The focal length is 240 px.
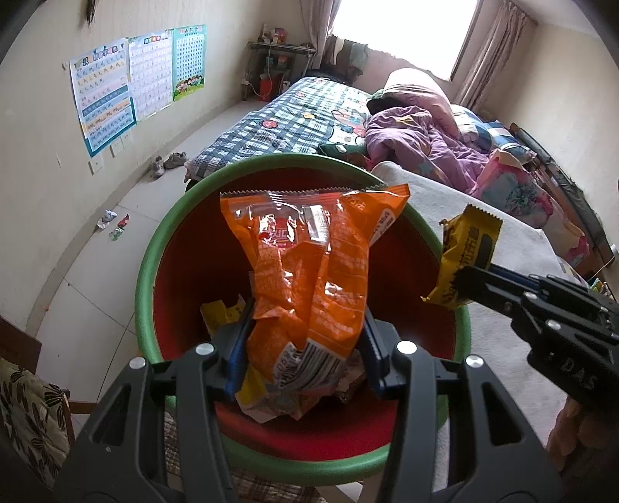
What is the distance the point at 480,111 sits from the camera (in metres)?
1.887

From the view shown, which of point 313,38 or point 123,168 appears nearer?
point 123,168

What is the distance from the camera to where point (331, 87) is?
5.442 feet

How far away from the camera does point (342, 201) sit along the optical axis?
116 mm

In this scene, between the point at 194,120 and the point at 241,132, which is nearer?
the point at 241,132

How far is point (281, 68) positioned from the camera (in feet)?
6.899

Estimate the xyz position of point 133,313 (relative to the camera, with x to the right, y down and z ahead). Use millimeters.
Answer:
(-768, 311, 805)

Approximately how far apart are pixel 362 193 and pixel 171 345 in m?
0.148

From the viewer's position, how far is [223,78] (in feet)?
5.617

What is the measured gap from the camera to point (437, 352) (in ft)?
0.488

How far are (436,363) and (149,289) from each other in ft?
0.482

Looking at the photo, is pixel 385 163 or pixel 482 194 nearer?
pixel 385 163

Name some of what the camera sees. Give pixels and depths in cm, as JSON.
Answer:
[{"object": "checked quilt", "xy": [294, 119], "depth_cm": 108.7}, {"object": "large orange snack bag", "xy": [309, 263], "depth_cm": 9.6}, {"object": "yellow wrapper", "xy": [464, 255], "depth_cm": 11.7}]

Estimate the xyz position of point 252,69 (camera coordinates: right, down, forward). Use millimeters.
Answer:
(-612, -1905, 2059)

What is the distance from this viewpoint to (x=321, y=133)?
1.055 metres

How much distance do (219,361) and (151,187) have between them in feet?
5.119

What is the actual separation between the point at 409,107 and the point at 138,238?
1694mm

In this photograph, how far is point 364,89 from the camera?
7.443ft
